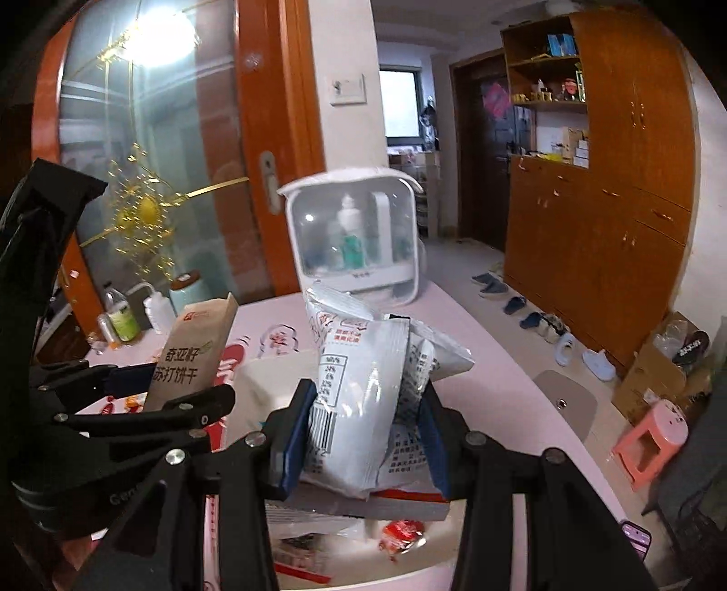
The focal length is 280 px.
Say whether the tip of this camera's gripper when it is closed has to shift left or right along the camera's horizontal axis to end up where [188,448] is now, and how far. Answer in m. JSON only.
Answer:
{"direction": "left", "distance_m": 0.062}

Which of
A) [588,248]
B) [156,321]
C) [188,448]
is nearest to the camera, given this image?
[188,448]

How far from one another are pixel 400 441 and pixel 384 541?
219mm

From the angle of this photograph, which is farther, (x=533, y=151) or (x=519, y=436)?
(x=533, y=151)

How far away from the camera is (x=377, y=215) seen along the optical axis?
0.513 metres

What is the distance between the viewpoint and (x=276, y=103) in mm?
492

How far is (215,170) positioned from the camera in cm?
56.1

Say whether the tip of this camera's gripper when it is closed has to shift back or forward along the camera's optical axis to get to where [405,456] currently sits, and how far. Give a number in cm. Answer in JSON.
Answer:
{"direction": "back", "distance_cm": 2.9}

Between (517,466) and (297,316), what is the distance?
616 millimetres

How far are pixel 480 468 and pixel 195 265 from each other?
80.8 centimetres

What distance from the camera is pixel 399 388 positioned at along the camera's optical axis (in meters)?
0.103

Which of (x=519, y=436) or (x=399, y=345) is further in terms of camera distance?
(x=519, y=436)

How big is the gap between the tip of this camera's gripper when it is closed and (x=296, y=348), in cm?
43.9

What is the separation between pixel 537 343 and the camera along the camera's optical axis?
4.931 feet

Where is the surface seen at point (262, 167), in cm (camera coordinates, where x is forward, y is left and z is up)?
(57.4, 24.5, 35.3)

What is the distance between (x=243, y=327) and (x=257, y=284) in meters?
0.172

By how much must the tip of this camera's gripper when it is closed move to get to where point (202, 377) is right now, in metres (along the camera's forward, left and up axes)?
(0.005, 0.092, 0.000)

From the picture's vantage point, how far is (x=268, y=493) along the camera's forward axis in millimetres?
65

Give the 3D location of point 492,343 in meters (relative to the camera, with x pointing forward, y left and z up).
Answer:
(0.494, -0.246, -0.058)

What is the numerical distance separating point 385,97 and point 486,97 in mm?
1161

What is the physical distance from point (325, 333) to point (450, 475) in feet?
0.266

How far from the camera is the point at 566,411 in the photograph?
0.660 metres

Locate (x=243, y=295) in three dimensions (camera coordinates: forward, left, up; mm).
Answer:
(760, 353, 52)

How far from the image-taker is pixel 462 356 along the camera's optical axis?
12.5 centimetres

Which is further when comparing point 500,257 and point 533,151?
point 500,257

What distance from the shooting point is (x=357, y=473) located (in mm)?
91

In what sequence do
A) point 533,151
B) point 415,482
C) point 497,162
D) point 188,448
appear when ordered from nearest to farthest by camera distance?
1. point 188,448
2. point 415,482
3. point 533,151
4. point 497,162
